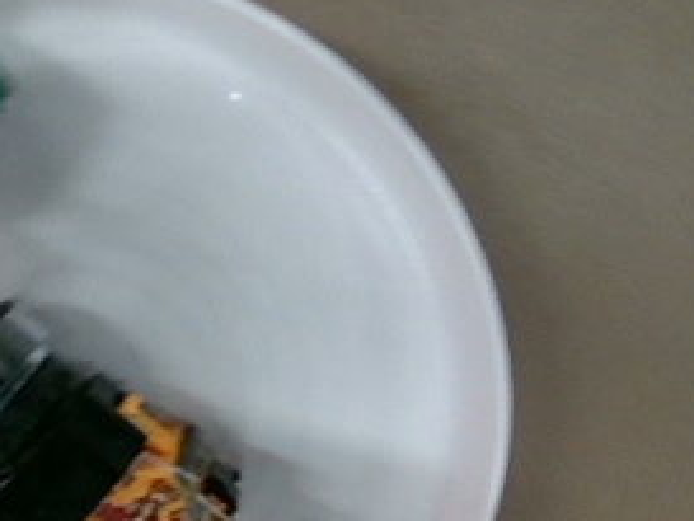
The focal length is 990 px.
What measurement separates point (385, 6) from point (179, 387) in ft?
0.302

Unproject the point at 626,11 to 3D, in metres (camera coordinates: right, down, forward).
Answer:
(0.055, -0.049, 0.209)

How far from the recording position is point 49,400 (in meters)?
0.193

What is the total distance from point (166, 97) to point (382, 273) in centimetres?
5.8

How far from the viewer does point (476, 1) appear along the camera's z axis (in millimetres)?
208

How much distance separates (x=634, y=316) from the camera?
8.61 inches

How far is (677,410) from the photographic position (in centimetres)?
22.2

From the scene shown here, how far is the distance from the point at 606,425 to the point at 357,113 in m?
0.089

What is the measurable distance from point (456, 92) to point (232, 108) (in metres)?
0.046

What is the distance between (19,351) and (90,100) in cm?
5.4

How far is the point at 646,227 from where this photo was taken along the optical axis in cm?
21.6

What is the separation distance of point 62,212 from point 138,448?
55 mm

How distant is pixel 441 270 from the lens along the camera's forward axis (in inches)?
8.13

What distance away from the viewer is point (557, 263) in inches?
8.52

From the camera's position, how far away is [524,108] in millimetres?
211

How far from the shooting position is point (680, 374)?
8.70 inches

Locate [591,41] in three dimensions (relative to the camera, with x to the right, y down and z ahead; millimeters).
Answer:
(49, -44, 210)

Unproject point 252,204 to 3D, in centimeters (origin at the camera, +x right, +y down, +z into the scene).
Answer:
(-2.0, -1.2, 21.0)
